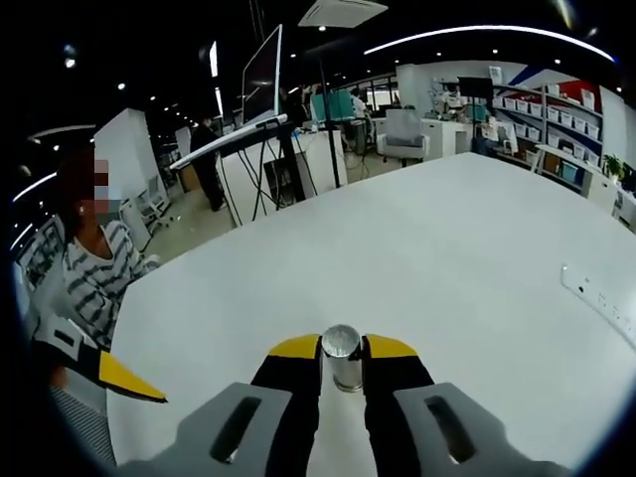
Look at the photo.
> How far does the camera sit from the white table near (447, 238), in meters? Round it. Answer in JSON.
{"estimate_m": 0.25}
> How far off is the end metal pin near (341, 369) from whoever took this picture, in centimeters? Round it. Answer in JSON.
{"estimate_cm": 10}
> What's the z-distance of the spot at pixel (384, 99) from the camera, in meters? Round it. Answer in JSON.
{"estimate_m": 4.39}
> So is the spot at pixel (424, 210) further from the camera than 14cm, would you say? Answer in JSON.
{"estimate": true}
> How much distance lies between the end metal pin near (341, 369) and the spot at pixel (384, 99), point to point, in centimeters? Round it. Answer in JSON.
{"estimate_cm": 587}
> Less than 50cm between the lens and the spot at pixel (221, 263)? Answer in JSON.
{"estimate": true}
